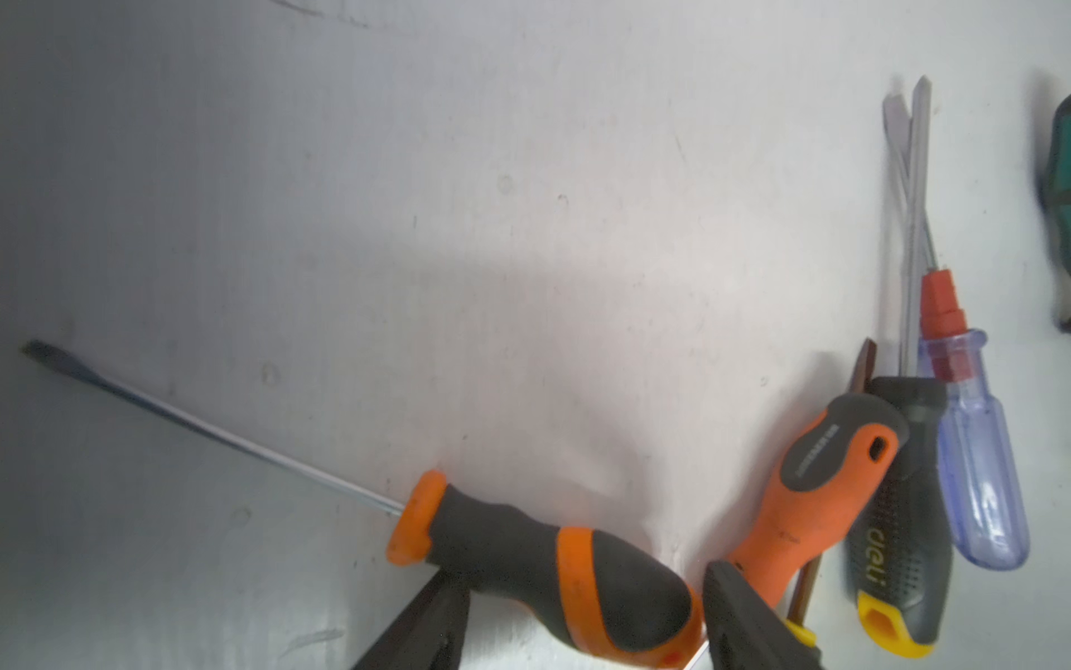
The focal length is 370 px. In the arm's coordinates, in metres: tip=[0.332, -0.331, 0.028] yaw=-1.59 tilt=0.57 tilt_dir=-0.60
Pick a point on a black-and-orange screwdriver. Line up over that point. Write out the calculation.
Black-and-orange screwdriver: at (509, 540)
Where the gripper would land: (563, 567)
Gap right in the picture ≈ -0.015 m
Gap up in the picture ≈ 0.012 m
Picture right, in the arm's axes = (cos(yaw), sin(yaw)) = (cos(-1.59), sin(-1.59)) = (-0.019, -1.000)
Picture up, in the arm's axes = (-sin(yaw), cos(yaw)) = (1.000, -0.019)
Move = gap right * picture right + gap up * picture up = -0.015 * (-0.019, -1.000) + 0.012 * (1.000, -0.019) = (0.012, 0.015) m
Target = tip + move = (0.332, -0.331) + (0.012, 0.015) = (0.344, -0.316) m
Distance to move = sqrt(0.012^2 + 0.015^2) = 0.019 m
Lined up to begin with (within 0.02 m)? 0.019 < 0.02, so yes
